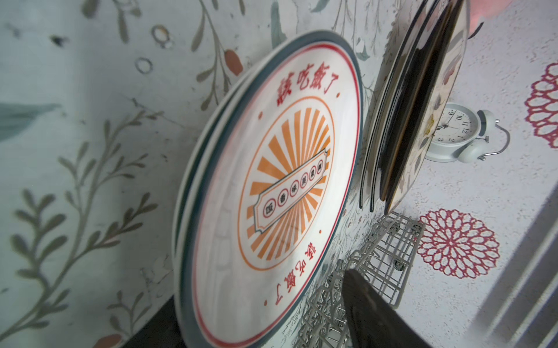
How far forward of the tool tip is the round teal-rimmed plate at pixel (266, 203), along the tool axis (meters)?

Looks like 0.031 meters.

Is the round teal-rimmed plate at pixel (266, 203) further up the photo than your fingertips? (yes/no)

Yes.

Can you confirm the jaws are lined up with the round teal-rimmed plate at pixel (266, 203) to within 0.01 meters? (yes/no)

no

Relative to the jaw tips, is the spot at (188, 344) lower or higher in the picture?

In the picture, the spot at (188, 344) appears lower than the jaw tips.

